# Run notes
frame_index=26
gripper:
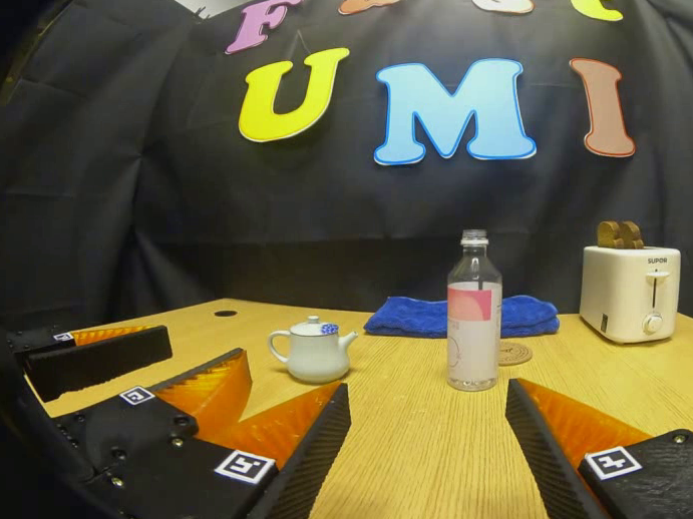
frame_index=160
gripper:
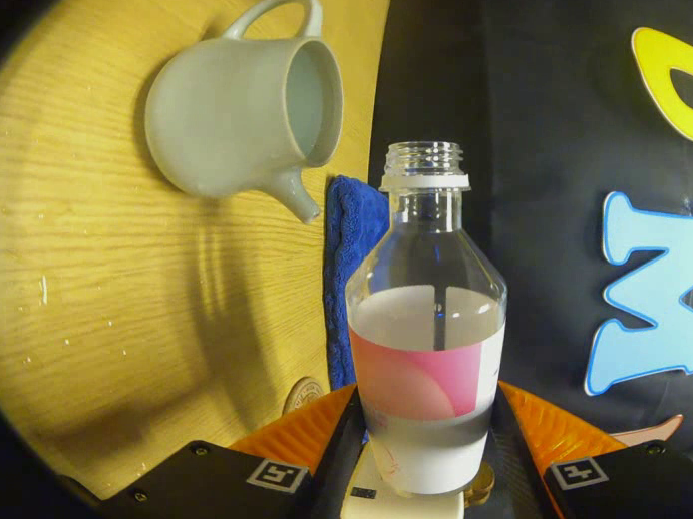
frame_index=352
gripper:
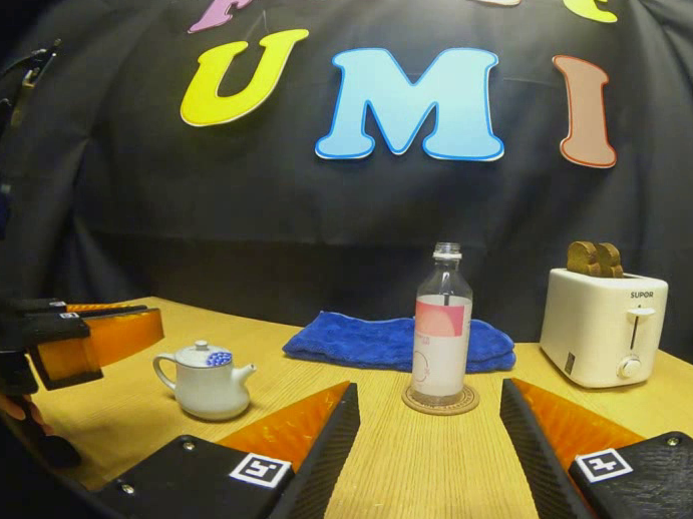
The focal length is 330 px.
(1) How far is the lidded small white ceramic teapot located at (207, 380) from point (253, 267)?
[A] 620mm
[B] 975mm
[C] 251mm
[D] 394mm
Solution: D
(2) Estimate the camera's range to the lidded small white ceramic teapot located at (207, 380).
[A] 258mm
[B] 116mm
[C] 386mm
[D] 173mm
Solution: A
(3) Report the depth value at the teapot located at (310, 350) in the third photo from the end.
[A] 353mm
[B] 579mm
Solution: A
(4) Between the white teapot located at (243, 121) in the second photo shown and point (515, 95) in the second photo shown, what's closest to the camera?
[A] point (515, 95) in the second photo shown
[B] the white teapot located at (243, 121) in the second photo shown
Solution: B
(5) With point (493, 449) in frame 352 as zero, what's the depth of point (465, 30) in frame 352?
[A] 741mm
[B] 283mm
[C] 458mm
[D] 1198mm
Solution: B
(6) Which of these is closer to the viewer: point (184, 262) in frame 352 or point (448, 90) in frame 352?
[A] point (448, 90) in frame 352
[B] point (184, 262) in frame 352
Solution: A
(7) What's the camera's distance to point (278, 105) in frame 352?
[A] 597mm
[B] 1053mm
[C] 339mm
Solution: A
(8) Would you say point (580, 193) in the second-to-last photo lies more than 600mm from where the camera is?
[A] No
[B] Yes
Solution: A
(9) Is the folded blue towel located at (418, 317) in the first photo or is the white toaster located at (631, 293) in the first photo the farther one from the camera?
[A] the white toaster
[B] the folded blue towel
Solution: B
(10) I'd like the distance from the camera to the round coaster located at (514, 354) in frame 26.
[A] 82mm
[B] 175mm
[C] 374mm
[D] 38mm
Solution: C
